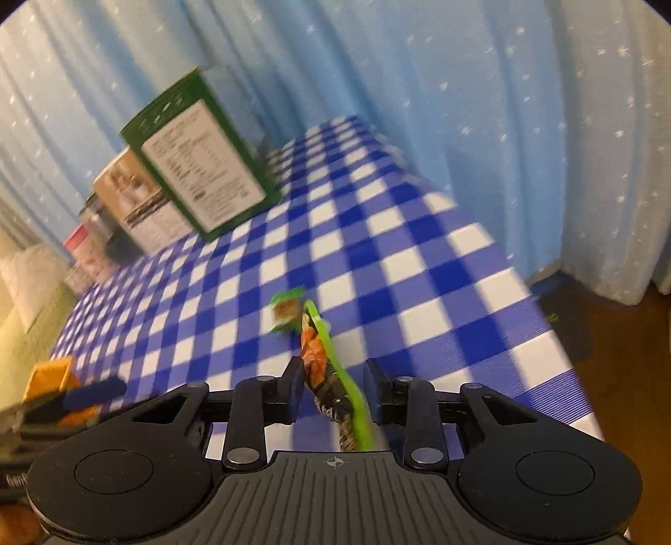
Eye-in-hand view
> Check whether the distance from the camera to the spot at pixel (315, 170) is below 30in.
yes
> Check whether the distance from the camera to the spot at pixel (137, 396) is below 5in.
no
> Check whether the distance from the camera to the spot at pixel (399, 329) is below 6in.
no
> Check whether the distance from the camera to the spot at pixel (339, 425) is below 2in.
no
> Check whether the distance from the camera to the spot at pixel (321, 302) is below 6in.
no
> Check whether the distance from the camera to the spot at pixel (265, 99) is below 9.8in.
no
